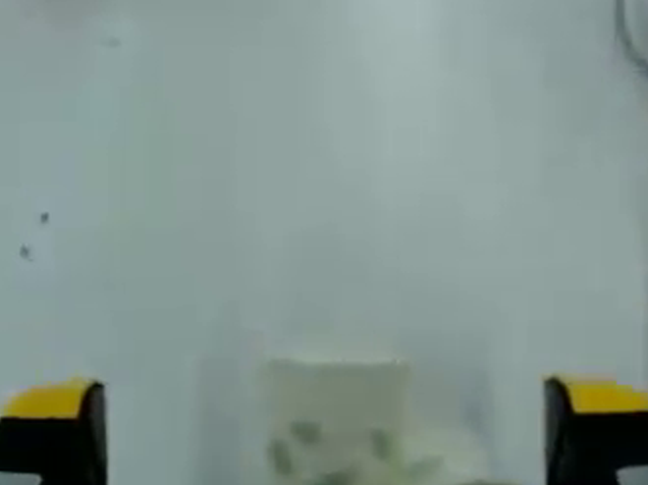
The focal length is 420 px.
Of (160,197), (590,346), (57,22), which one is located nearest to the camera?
(590,346)

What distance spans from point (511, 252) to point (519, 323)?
0.05 m

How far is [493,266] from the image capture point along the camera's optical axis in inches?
10.34

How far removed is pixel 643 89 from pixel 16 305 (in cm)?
62.2

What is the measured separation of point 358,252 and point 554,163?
164mm

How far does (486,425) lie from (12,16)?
0.85m

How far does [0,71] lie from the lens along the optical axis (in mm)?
436

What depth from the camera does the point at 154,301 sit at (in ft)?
0.95

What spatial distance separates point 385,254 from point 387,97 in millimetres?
130

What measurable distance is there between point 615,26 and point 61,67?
0.64m

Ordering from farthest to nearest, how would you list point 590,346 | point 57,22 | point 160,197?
1. point 57,22
2. point 160,197
3. point 590,346

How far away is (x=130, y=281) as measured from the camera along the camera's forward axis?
0.30 meters

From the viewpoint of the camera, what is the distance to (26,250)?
0.32m

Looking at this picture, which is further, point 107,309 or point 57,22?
point 57,22

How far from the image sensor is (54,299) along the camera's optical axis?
30.3 centimetres

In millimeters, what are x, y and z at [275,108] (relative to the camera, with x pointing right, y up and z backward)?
(-39, 109, -329)

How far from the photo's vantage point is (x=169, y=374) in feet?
0.89

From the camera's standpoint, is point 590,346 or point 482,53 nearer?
point 590,346

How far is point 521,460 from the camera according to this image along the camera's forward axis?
21.9 centimetres

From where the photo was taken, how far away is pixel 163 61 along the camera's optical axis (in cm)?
37.2

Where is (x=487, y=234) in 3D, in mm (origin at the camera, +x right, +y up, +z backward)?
(111, 4, -270)

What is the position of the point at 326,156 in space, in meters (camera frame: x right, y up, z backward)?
(0.002, 0.064, -0.308)

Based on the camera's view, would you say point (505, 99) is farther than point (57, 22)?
No
